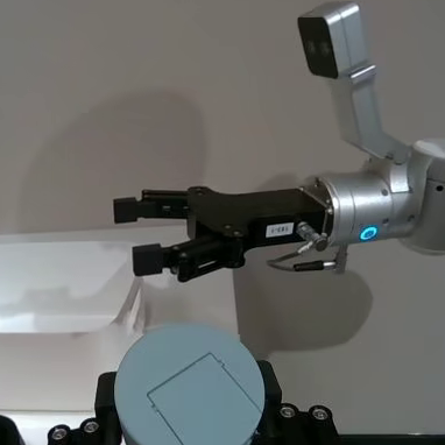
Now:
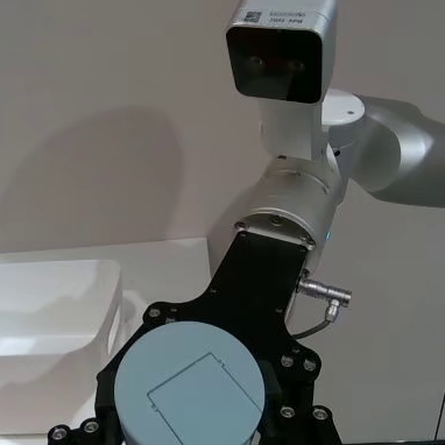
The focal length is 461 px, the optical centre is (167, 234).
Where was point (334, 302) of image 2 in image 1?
moved
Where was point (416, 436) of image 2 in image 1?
[434, 430]
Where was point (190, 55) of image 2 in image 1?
[216, 37]
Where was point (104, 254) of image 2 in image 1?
[124, 237]
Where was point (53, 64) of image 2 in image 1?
[77, 45]
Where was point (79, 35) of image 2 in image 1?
[105, 15]
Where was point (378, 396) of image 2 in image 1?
[396, 388]
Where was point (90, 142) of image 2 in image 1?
[113, 124]
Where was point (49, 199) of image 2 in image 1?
[71, 181]
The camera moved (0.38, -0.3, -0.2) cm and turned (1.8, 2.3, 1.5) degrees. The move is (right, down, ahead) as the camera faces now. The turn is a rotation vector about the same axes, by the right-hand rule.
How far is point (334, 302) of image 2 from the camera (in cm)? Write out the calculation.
Match in image 1: it moved, so can't triangulate
Depth ≈ 25.2 cm
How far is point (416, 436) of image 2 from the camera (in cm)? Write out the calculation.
Match in image 1: (434, 430)
Lens distortion: small
Corrected for the turn = (434, 430) rotated by (-1.8, -2.3, -1.5) degrees = (418, 436)
Shift in x = 418 − 416 = 2 px, too small to triangulate
Depth ≈ 114.8 cm
